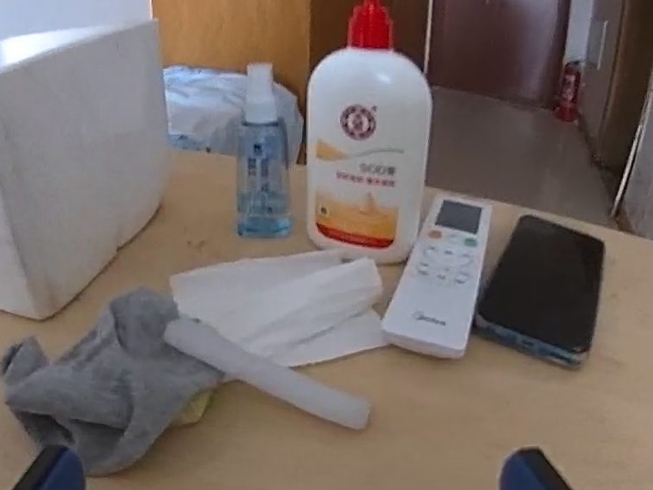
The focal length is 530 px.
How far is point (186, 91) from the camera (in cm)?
156.9
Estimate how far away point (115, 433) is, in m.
0.228
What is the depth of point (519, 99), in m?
3.534
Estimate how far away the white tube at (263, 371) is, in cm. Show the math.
Real span: about 10.9 cm
Opposite edges: (168, 326), (367, 421)
Apparent span = sqrt((367 - 168)^2 + (421 - 326)^2) = 221 px
Depth = focal length * real span / apparent span = 530 * 10.9 / 221 = 26.1 cm
